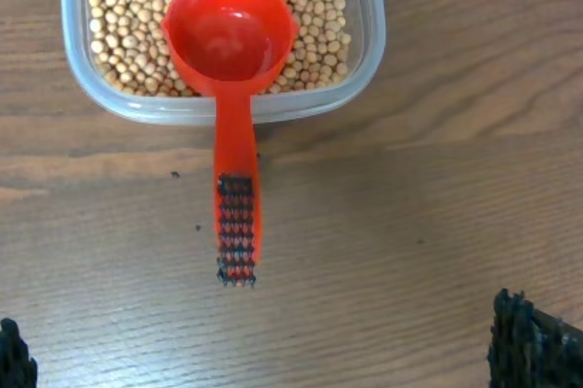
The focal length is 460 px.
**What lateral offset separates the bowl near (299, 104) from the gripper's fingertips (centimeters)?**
2.5 centimeters right

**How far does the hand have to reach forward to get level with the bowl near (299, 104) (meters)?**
0.152 meters

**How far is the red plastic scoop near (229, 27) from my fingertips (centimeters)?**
18.7 centimeters

